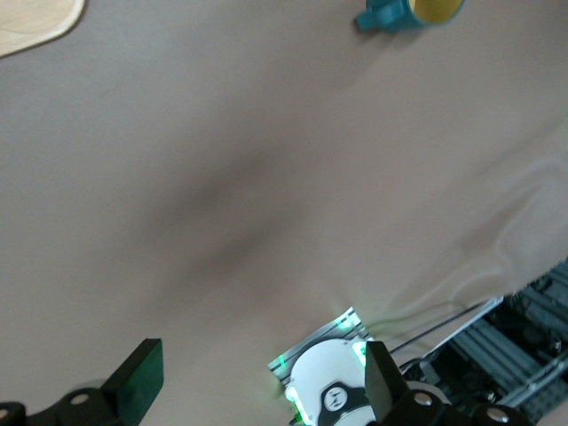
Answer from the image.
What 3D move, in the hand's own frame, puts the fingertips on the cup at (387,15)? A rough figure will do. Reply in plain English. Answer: Measured from the fingertips in the gripper's frame, the cup at (387,15) lies 13 centimeters right, 27 centimeters up and 25 centimeters forward.
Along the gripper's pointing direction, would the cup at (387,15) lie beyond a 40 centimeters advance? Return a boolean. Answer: False
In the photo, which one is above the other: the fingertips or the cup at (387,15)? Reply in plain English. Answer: In the photo, the cup at (387,15) is above the fingertips.
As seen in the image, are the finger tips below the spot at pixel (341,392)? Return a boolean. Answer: False.
